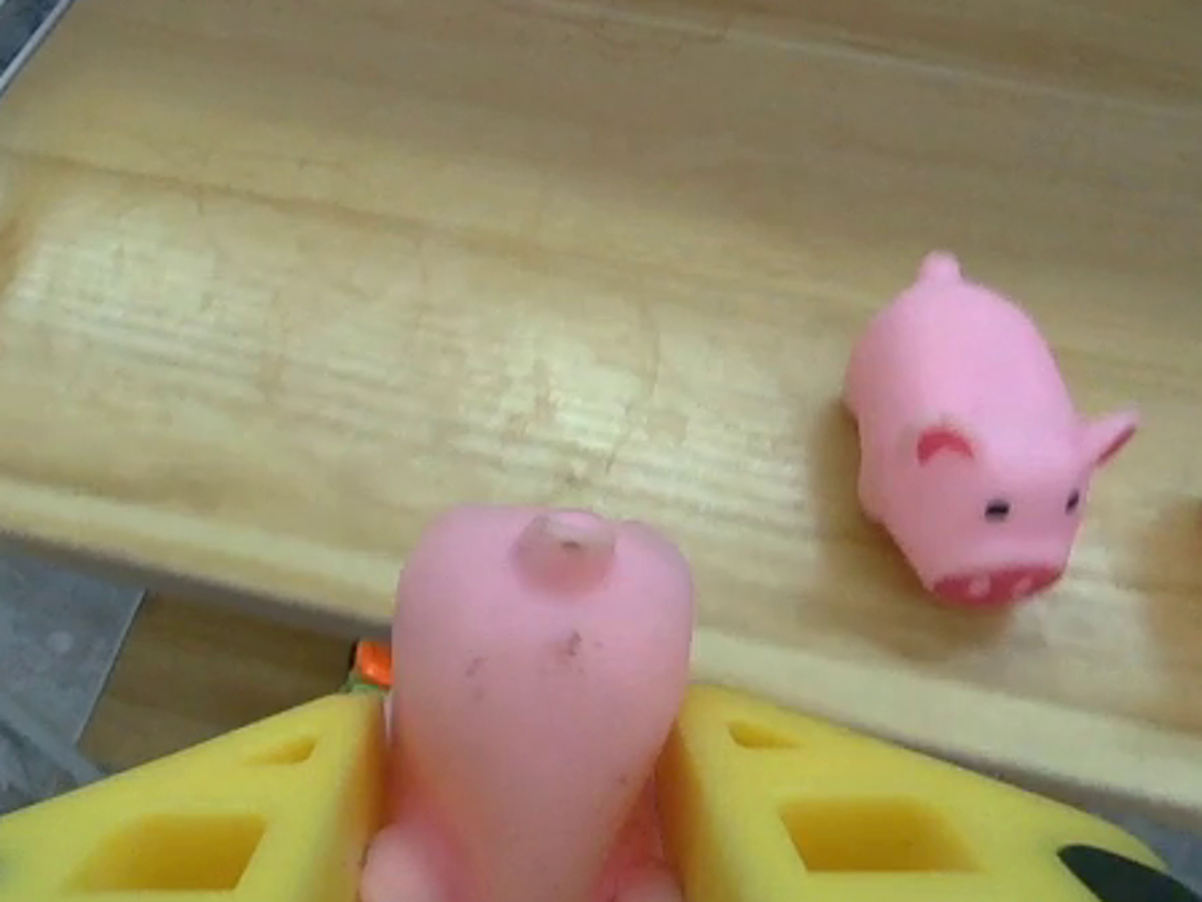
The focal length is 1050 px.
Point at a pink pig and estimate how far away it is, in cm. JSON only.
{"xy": [535, 693], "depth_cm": 7.7}
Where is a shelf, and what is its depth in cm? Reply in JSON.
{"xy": [425, 208], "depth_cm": 19.5}
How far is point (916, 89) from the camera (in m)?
0.22
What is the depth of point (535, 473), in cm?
16.3
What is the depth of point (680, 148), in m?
0.21
